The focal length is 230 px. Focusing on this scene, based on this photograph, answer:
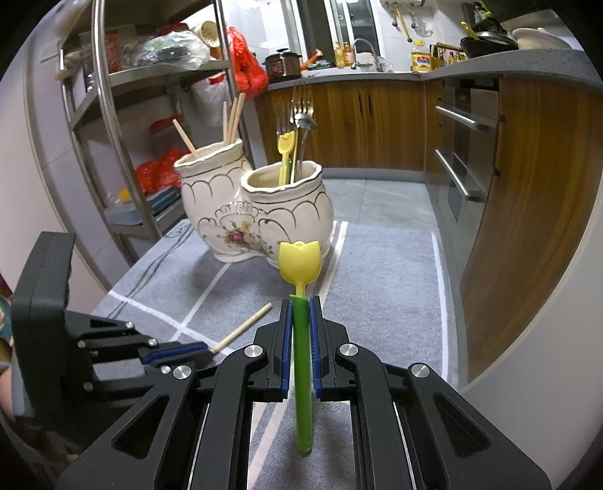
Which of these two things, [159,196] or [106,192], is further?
[106,192]

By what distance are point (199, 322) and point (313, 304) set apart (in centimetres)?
15.6

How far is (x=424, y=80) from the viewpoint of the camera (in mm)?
947

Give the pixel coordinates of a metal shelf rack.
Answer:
(109, 113)

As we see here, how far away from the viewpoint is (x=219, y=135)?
1188 millimetres

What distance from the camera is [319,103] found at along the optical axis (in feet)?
4.459

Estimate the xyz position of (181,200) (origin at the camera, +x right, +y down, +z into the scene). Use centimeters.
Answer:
(-36.7, -14.9, 63.1)

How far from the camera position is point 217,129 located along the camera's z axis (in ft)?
3.818

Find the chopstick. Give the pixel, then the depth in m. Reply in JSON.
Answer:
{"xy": [245, 328], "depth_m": 0.198}

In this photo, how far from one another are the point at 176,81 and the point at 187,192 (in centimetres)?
90.9

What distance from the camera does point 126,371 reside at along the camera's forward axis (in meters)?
0.163

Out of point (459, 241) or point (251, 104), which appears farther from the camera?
point (251, 104)

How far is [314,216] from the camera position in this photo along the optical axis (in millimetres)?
212

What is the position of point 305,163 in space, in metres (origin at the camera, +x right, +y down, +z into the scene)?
(0.004, -0.092, 0.238)

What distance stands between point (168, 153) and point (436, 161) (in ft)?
4.125

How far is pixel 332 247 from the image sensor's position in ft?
0.893

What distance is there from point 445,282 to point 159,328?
0.303m

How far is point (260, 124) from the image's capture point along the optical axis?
157.5cm

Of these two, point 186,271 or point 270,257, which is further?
point 186,271
